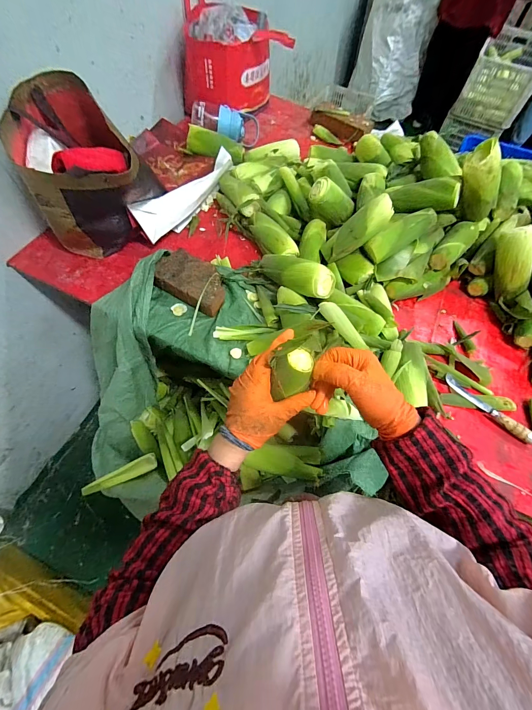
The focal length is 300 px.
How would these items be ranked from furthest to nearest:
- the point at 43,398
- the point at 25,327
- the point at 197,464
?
the point at 43,398 > the point at 25,327 > the point at 197,464

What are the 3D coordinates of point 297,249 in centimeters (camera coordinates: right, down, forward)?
(8.3, -27.6, 77.7)

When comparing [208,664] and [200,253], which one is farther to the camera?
[200,253]

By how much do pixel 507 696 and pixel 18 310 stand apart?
43.65 inches

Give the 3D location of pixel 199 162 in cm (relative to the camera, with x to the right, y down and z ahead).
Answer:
(-21.6, -62.2, 95.7)

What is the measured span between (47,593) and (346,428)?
3.599 feet

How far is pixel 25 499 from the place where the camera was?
1.190m

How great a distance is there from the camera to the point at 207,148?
961 millimetres

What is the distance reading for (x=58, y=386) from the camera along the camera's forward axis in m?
1.086

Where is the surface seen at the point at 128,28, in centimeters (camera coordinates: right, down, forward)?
(-37.3, -88.6, 80.4)

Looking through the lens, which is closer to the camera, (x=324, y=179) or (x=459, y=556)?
(x=459, y=556)

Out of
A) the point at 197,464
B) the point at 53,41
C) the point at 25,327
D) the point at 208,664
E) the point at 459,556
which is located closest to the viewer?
the point at 208,664

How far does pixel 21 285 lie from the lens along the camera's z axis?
2.655 feet

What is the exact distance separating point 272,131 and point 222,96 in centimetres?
21.0

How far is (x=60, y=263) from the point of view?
0.758 m

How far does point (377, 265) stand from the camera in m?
0.759

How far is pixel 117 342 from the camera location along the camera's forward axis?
715mm

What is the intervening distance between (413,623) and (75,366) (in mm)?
1246

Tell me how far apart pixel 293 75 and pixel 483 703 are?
2.437 metres

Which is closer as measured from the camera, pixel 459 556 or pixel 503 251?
pixel 459 556

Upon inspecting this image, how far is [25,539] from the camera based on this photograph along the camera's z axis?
1165mm

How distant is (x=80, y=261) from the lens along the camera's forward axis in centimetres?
76.7

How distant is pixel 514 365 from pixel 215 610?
0.821 m
